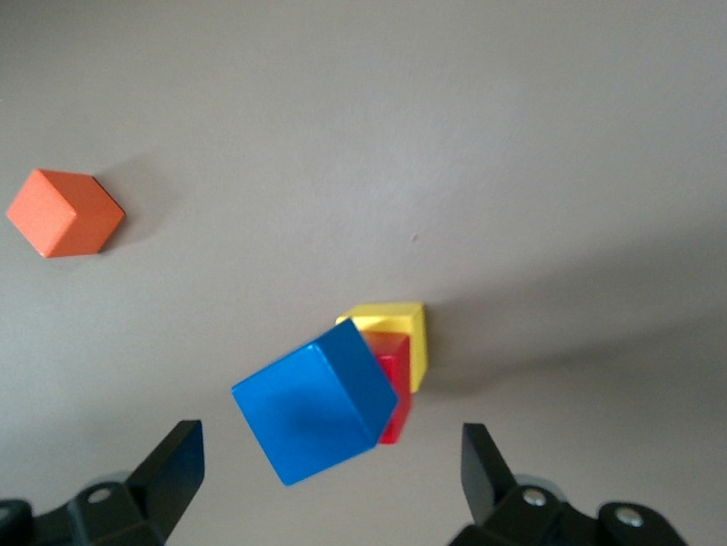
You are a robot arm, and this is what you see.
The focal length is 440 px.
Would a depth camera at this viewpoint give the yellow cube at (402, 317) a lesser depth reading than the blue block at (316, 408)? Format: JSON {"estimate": "no"}
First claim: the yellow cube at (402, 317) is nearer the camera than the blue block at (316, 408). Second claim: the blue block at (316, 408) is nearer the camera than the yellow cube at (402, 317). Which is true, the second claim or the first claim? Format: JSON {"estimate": "the second claim"}
